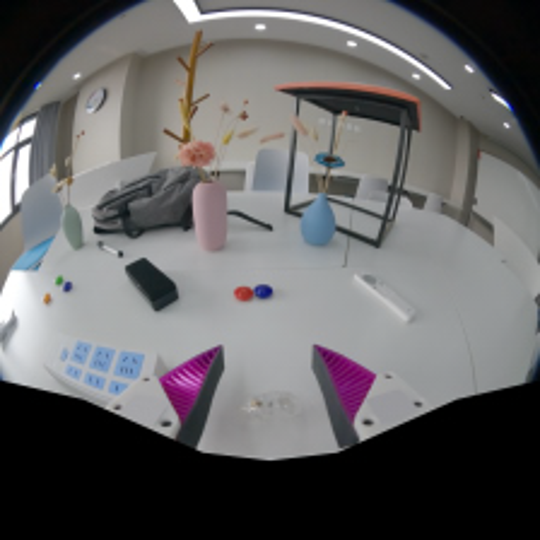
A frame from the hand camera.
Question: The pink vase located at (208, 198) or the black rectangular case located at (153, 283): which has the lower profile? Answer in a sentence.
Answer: The one that's less tall is the black rectangular case.

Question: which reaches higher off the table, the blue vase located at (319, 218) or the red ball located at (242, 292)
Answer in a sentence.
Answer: The one that's taller is the blue vase.

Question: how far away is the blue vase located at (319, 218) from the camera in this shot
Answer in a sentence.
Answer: In camera coordinates, the blue vase located at (319, 218) has a depth of 48.6 cm.

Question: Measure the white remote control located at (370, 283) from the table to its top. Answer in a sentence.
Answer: In this pose, the height of the white remote control located at (370, 283) is 1.7 cm.

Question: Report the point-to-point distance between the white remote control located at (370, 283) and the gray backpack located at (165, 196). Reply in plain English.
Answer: Straight-line distance, the white remote control located at (370, 283) to the gray backpack located at (165, 196): 55.5 cm.

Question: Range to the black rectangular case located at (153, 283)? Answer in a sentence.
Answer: From the viewpoint of this photo, the black rectangular case located at (153, 283) is 30.8 cm away.

